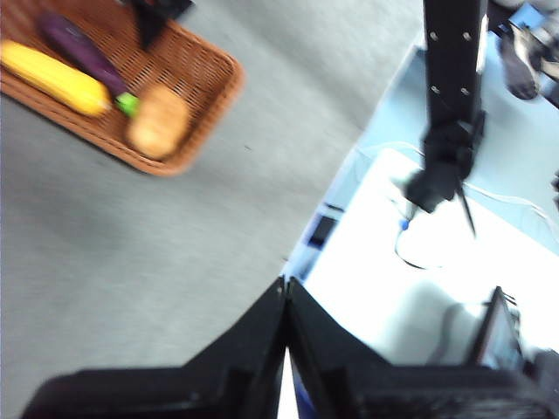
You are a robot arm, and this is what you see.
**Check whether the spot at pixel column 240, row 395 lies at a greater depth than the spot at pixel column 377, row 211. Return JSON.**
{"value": false}

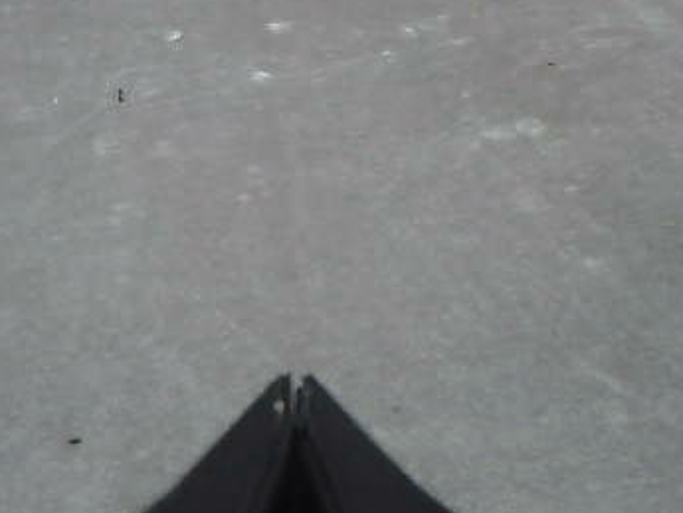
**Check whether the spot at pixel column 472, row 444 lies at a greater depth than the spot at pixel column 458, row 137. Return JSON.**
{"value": false}

